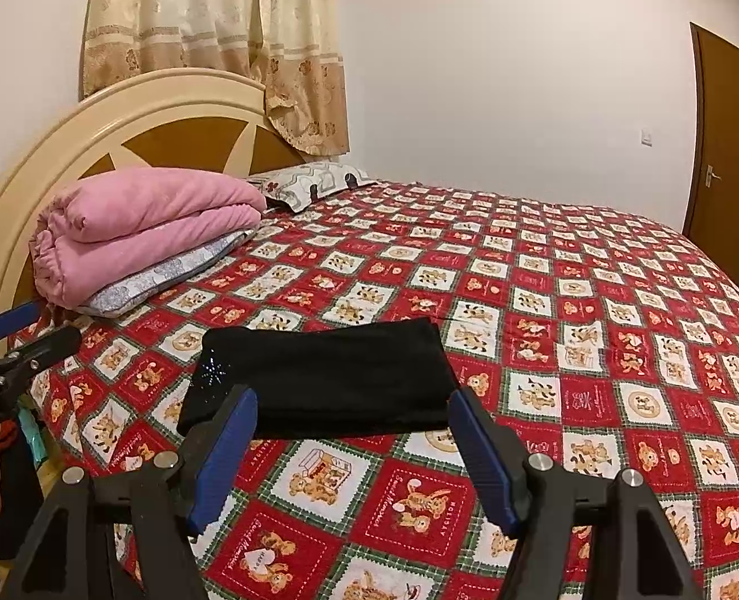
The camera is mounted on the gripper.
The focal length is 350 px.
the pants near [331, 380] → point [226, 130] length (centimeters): 115.6
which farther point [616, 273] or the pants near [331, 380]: point [616, 273]
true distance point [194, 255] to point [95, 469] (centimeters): 51.3
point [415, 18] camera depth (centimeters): 177.4
